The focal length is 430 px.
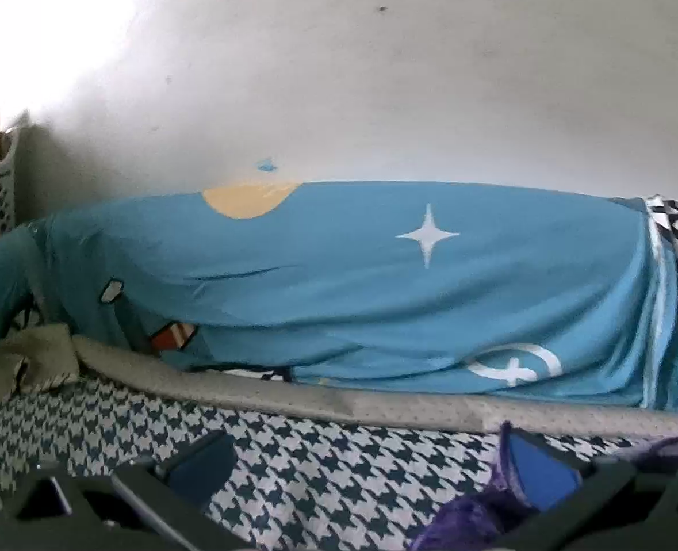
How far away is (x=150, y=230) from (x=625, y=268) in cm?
45.4

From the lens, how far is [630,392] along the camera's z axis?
0.279 metres

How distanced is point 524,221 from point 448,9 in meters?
0.220

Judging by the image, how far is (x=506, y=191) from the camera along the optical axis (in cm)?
33.6

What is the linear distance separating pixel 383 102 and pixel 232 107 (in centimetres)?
17.1

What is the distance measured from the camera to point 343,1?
371 millimetres

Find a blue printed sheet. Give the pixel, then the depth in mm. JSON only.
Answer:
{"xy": [420, 305], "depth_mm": 337}

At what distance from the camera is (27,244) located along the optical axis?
465 millimetres

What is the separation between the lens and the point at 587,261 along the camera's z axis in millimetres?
293

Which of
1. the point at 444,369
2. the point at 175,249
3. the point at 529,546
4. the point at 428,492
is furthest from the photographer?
the point at 175,249

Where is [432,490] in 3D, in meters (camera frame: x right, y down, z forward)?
(0.062, 0.142, 0.255)

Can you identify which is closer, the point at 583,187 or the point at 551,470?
the point at 551,470

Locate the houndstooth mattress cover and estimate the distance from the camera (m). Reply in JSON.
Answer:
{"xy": [305, 472], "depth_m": 0.280}

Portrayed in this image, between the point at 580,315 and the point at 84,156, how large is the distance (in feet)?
2.135

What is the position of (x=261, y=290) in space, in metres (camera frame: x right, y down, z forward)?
(-0.071, 0.013, 0.386)

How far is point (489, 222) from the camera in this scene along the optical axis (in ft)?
1.066

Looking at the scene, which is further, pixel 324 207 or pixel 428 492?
pixel 324 207

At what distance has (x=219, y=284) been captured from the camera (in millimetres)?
401

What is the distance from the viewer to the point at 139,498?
0.236ft
